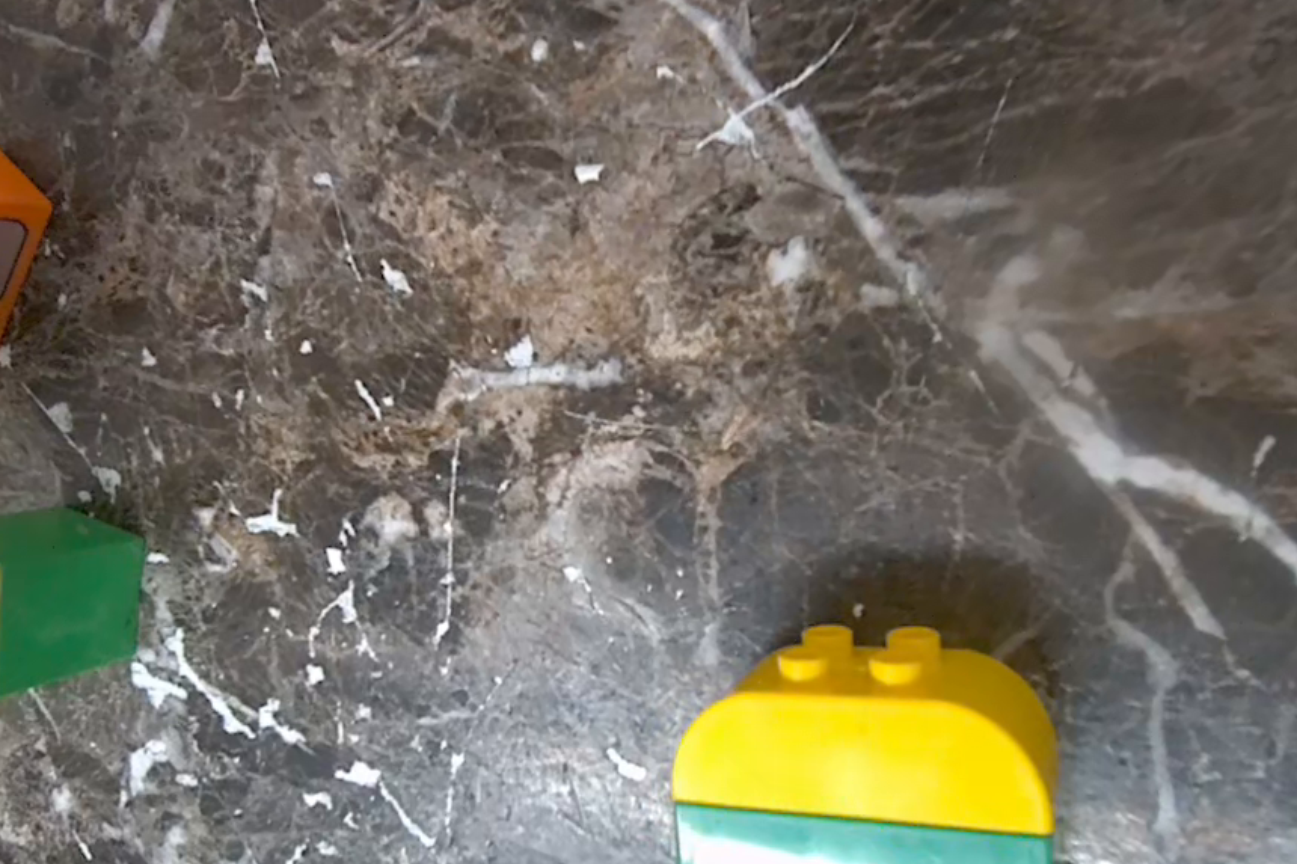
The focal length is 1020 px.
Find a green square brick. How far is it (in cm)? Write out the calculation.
Location: (67, 560)
Edge pixels: (28, 513), (74, 674)
Size in pixels = √((74 − 28)² + (674 − 513)²) = 167 px
True size ≈ 4.0 cm
Distance = focal length × true size / size in pixels = 1020 × 4.0 / 167 = 24.4 cm
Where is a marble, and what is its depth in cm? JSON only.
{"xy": [1234, 151], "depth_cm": 16.4}
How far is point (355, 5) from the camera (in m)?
0.226
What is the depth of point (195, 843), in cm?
27.4
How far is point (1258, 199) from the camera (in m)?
0.164
